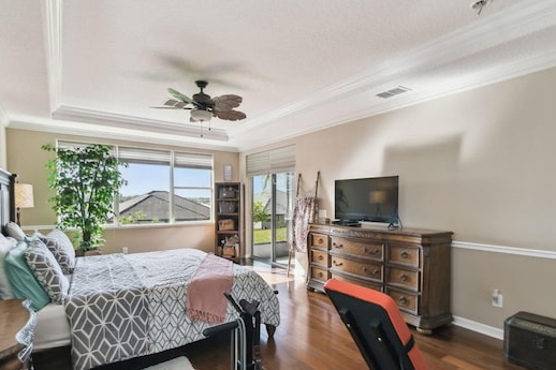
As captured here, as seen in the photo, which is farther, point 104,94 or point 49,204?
point 49,204

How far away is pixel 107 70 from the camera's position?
3200mm

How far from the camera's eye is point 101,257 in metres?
3.71

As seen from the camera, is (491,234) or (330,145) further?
(330,145)

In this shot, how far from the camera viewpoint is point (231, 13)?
2.30 m

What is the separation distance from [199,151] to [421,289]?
202 inches

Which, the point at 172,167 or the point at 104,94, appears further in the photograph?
the point at 172,167

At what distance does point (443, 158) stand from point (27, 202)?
528 centimetres

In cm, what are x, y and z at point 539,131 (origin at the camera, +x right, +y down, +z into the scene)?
(241, -49, 283)

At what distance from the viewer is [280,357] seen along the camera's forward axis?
2621 mm

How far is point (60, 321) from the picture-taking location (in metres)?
2.11

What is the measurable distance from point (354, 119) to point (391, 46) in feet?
5.57

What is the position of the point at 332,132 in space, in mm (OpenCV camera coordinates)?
(875, -846, 4886)

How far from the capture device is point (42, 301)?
210 cm

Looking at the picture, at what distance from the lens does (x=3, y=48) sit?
2374 millimetres

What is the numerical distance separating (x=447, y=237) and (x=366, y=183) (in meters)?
1.16

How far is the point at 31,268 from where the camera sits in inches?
81.9

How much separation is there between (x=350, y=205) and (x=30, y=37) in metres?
3.81

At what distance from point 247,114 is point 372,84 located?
222 cm

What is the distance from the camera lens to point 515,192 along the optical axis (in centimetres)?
296

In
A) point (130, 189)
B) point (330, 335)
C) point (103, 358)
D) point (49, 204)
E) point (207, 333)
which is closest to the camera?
point (207, 333)

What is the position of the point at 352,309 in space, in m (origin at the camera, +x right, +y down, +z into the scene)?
(0.33, 0.55, 1.32)

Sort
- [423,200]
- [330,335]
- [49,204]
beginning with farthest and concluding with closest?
[49,204] → [423,200] → [330,335]
